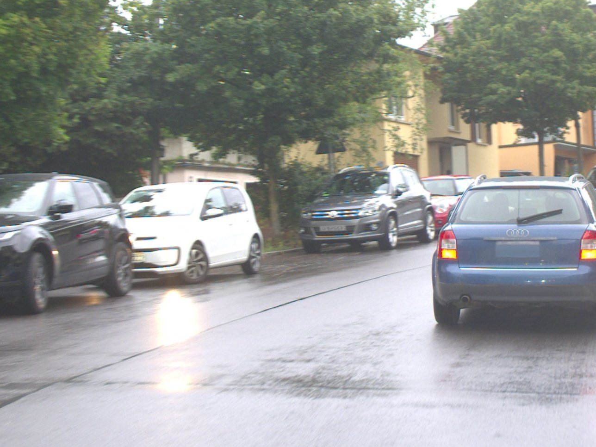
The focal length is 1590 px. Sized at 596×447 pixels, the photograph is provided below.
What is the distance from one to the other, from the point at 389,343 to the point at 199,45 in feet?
61.9

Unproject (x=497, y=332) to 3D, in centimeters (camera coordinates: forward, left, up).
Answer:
(1463, -184, -100)

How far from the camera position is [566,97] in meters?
52.5

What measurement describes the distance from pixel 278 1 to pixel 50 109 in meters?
8.84

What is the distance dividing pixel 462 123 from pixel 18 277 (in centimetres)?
4232

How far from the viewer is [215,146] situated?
3557cm

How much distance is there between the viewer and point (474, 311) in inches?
567

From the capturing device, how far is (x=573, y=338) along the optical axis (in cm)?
1431

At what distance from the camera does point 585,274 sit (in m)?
13.9

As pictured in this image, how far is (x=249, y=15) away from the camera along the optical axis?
31.9m

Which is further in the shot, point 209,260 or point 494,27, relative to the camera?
point 494,27

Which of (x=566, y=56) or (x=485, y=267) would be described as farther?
(x=566, y=56)

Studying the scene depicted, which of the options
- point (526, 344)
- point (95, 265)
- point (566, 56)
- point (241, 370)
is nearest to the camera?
point (241, 370)

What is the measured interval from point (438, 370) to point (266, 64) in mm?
21476

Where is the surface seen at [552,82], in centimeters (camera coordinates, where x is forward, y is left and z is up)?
(5166, -831, 458)

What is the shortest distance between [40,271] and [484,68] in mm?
38705

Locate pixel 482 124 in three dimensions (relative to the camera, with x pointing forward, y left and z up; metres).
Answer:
(60.38, -7.05, 3.76)

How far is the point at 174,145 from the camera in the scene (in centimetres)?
3476

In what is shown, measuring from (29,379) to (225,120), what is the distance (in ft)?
77.5

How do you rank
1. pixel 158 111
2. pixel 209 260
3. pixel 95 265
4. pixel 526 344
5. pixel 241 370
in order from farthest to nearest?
1. pixel 158 111
2. pixel 209 260
3. pixel 95 265
4. pixel 526 344
5. pixel 241 370

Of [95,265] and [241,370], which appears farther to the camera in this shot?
[95,265]

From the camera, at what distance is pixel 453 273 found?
14.3 metres

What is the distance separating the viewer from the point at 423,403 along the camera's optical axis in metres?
10.4
